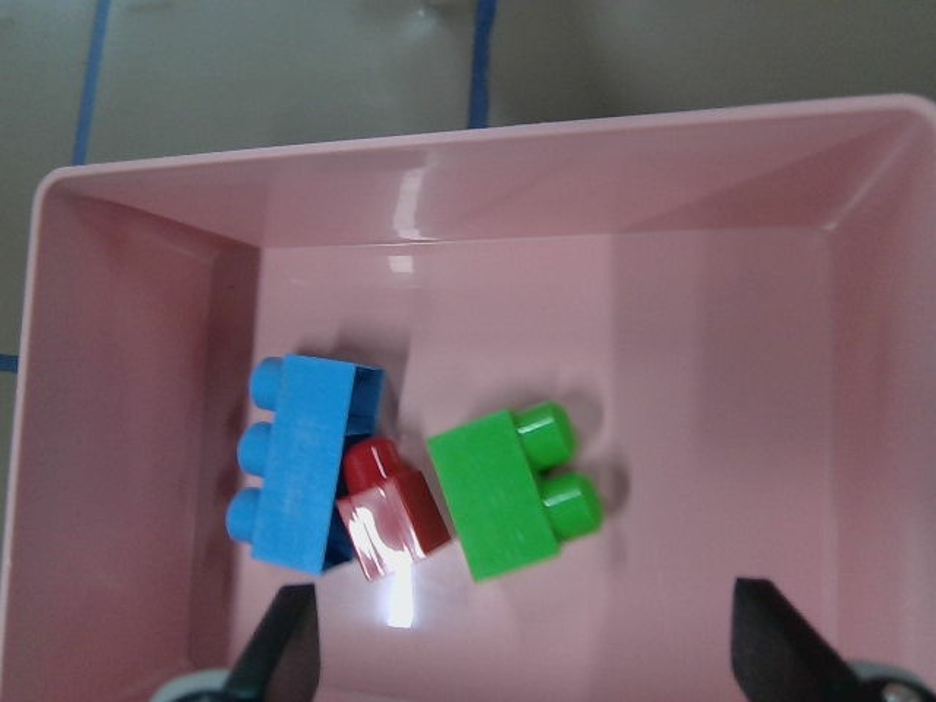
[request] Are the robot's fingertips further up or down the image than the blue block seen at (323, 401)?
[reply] down
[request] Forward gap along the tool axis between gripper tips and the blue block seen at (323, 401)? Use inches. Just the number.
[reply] 6
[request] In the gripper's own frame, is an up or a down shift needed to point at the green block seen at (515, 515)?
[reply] down
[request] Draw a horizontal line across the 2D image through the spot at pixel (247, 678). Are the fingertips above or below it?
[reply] above
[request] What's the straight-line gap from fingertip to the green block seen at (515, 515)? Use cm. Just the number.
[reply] 12
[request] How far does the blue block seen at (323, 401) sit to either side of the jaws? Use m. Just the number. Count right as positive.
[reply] -0.08
